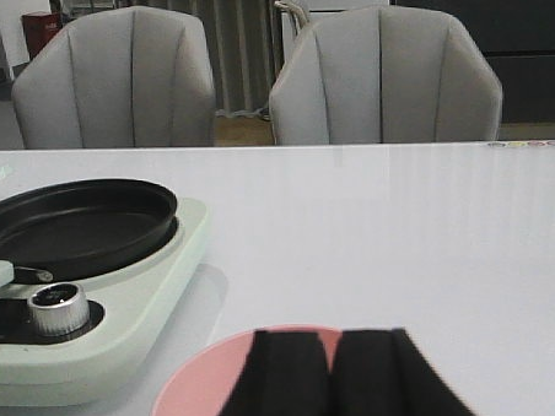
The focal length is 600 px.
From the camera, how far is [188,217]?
541 mm

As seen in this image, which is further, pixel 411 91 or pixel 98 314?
pixel 411 91

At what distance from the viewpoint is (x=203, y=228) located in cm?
53.3

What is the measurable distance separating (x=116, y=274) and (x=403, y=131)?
987 mm

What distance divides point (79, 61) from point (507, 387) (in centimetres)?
136.8

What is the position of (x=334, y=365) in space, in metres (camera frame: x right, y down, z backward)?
(0.010, 0.027, -0.103)

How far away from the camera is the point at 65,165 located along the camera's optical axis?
0.904m

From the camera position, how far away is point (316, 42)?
51.73 inches

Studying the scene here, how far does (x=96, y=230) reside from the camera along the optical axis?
0.537 m

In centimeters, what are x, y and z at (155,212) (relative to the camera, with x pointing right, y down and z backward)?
(-10.9, 0.4, -55.0)

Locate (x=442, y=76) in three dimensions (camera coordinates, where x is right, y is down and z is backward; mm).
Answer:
(352, -280, -1271)

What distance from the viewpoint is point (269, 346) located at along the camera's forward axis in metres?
0.106

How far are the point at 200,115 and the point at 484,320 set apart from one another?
40.32 inches

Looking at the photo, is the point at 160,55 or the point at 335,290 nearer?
the point at 335,290

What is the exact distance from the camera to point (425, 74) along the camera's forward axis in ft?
4.232

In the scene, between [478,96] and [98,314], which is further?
[478,96]

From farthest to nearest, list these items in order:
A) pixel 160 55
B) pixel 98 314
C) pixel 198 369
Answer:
pixel 160 55 → pixel 98 314 → pixel 198 369

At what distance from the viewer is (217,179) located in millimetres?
805

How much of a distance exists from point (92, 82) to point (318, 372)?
1.532 m

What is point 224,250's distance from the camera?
1.992ft

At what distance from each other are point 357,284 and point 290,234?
0.411 ft

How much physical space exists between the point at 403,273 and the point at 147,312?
244 millimetres

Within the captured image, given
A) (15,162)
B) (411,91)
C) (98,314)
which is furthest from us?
(411,91)
